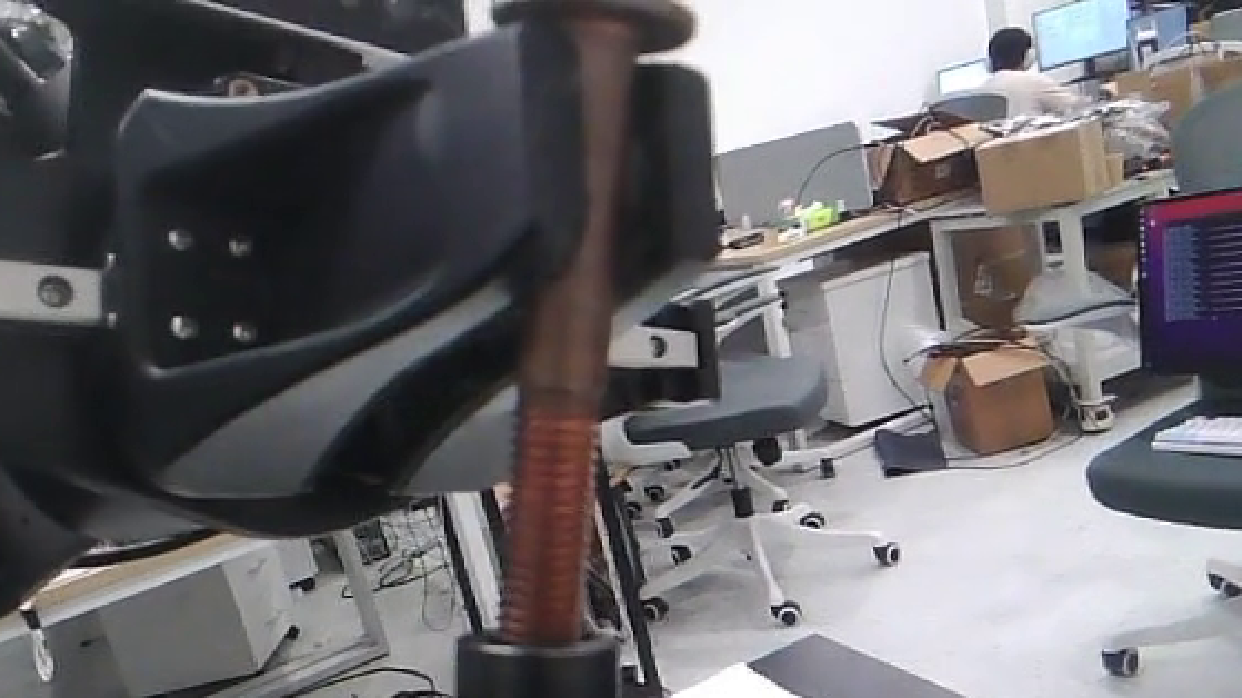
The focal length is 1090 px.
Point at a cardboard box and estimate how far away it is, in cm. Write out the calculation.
Pixel: (1052, 167)
Edge pixels: (1037, 135), (1050, 204)
Span in pixels = √((1050 − 1037)² + (204 − 135)²) = 70 px
True span ≈ 18.3 cm
Depth = focal length × true span ÷ span in pixels = 1090 × 18.3 ÷ 70 = 285.0 cm
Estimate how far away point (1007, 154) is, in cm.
293.7
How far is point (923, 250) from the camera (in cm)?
340.6
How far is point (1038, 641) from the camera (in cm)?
209.6
